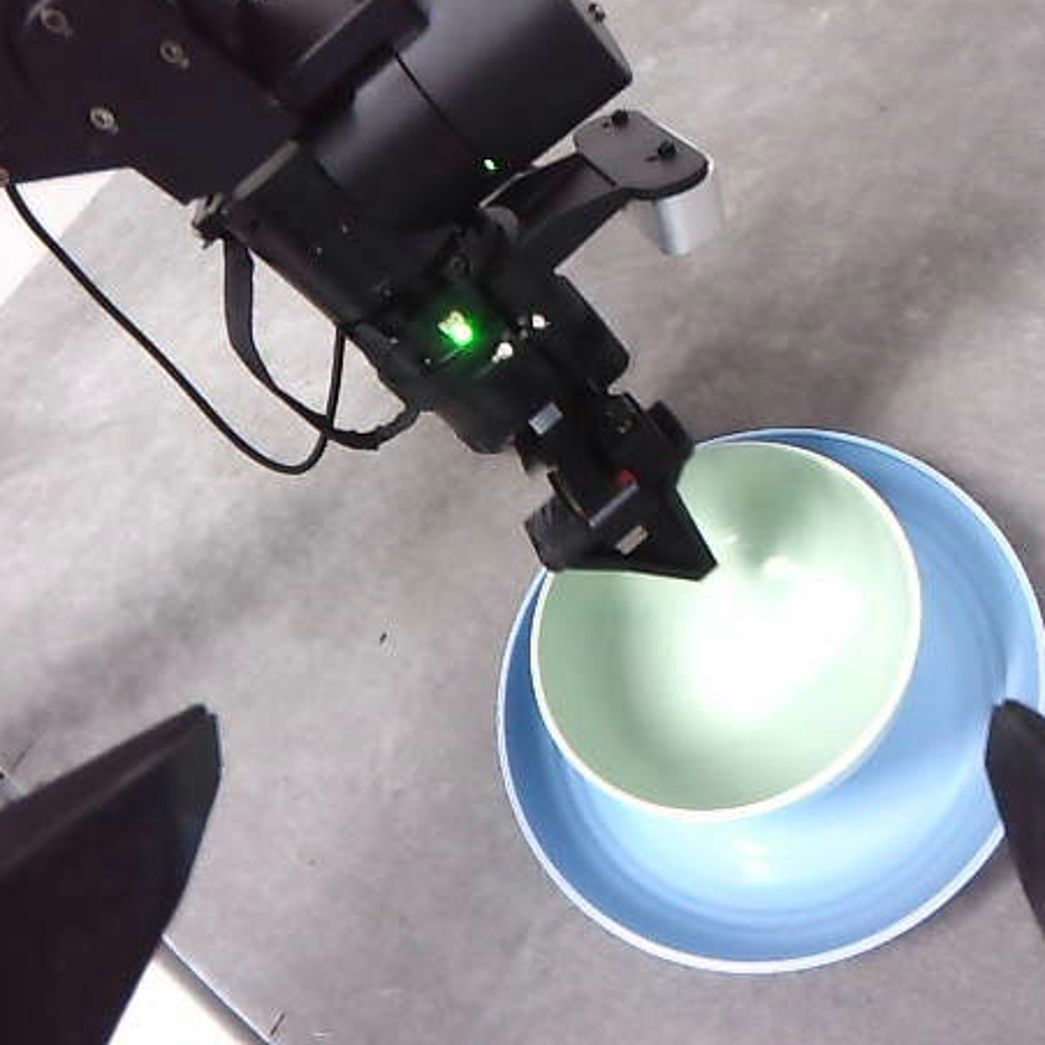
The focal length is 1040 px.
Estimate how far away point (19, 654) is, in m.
0.56
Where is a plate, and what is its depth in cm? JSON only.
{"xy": [955, 814], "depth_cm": 33.5}
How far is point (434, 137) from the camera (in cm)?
24.5
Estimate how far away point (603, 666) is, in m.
0.39
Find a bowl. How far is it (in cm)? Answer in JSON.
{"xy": [735, 654], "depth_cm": 39.6}
